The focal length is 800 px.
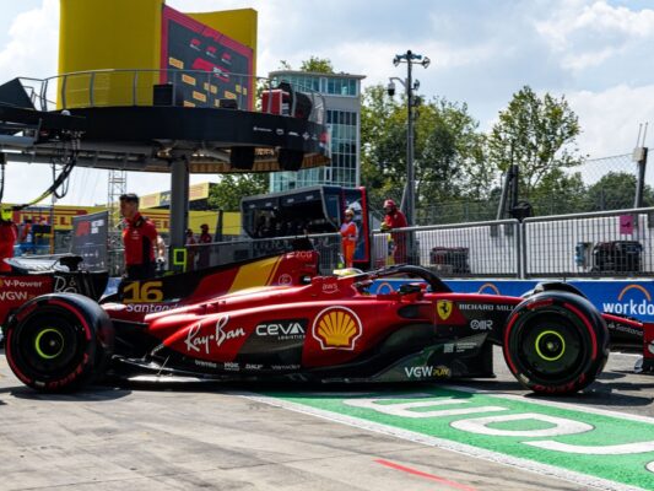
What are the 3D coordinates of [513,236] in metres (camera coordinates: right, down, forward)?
(3.06, -0.15, 12.96)

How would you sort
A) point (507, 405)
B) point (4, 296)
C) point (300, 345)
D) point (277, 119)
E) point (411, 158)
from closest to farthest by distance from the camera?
point (507, 405), point (300, 345), point (4, 296), point (277, 119), point (411, 158)

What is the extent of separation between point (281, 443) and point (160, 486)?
0.96 meters

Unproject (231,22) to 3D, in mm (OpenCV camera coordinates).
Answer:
(-3946, -9234, 33604)

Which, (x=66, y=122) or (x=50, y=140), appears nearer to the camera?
(x=66, y=122)

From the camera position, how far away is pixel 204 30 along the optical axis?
100 feet

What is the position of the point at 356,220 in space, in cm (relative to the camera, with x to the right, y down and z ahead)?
(57, -48, 1542)

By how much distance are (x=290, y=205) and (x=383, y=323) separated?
18.6 metres

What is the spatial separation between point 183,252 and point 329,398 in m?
14.6

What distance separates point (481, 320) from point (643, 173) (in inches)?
339

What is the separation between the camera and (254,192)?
8032 cm

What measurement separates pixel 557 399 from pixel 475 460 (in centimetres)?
179

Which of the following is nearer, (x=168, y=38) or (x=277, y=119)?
(x=277, y=119)

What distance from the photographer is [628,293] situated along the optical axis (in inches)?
435

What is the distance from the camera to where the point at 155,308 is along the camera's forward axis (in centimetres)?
763

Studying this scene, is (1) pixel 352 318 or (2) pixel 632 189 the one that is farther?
(2) pixel 632 189

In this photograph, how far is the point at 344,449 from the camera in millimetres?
4088

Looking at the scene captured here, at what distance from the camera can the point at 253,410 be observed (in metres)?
5.37

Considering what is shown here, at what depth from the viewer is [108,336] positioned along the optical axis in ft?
20.9

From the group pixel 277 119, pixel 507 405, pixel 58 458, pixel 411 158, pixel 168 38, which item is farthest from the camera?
pixel 411 158

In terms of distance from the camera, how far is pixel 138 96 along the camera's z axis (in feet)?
70.6

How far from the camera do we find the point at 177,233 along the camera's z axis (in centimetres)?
2293

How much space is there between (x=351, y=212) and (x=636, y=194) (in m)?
5.14
